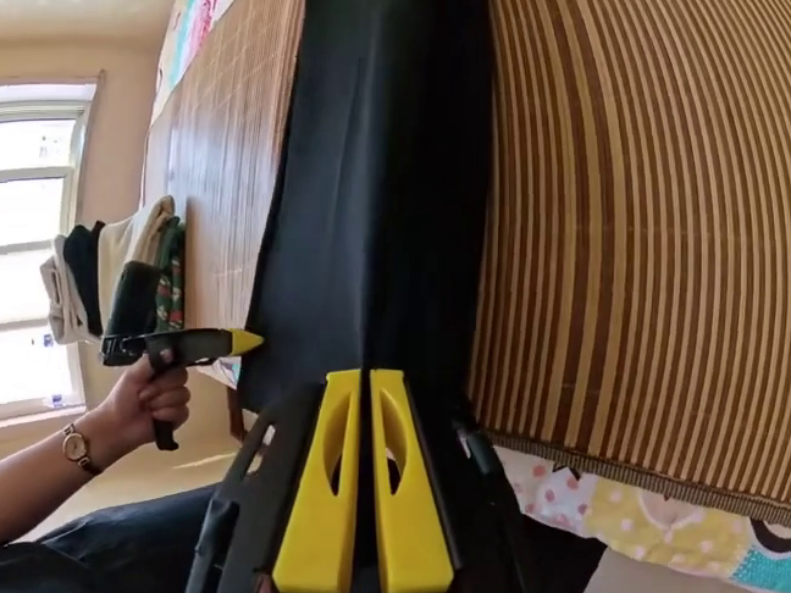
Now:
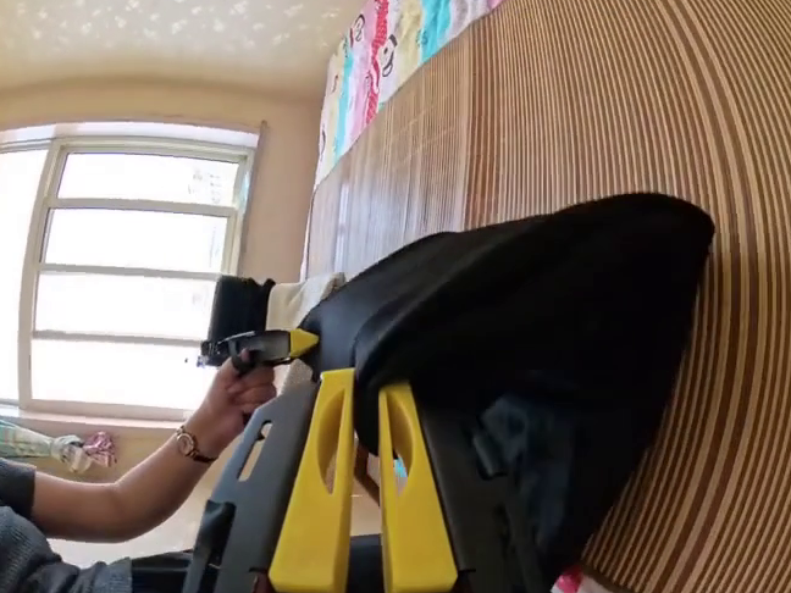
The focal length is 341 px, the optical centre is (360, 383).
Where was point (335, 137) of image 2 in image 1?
[170, 73]
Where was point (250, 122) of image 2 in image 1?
[88, 73]
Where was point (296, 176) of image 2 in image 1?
[134, 124]
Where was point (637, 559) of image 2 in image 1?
[515, 392]
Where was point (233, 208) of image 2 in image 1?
[69, 166]
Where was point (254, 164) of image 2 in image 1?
[90, 116]
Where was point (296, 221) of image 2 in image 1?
[134, 171]
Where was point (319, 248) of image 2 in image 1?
[152, 187]
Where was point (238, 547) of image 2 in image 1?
on the gripper
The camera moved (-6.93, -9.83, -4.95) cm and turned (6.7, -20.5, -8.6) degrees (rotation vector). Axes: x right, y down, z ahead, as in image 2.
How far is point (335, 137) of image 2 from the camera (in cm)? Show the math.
In image 1: (170, 73)
Lens distortion: too large to triangulate
Depth ≈ 102.0 cm
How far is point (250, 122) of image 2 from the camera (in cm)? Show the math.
In image 1: (88, 73)
Lens distortion: too large to triangulate
Depth ≈ 143.9 cm
